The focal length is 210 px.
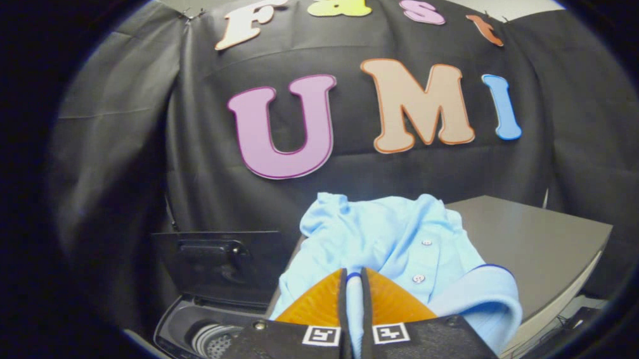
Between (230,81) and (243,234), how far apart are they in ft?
1.651

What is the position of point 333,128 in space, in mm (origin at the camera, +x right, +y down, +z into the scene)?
(32, -148, 507)

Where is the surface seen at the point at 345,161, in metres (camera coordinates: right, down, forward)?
(0.064, -0.054, 0.523)

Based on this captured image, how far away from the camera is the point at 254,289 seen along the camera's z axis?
37.0cm

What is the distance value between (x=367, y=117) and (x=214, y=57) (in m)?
0.574

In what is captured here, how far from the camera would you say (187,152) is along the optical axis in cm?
53.3

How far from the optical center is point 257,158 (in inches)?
21.70

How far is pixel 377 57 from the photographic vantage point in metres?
0.466

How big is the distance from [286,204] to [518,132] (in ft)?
2.749

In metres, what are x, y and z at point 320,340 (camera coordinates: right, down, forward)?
(-0.004, 0.065, 0.052)

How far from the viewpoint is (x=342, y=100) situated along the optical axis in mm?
490

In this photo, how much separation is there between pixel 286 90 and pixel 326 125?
16.0cm

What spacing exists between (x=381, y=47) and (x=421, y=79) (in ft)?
0.533

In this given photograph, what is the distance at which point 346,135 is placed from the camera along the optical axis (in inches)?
19.93

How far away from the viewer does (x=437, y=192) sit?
513mm

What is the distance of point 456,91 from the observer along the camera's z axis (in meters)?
0.459

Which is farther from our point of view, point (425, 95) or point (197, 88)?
point (197, 88)

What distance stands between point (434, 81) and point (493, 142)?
297 mm

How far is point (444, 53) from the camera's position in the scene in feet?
1.494
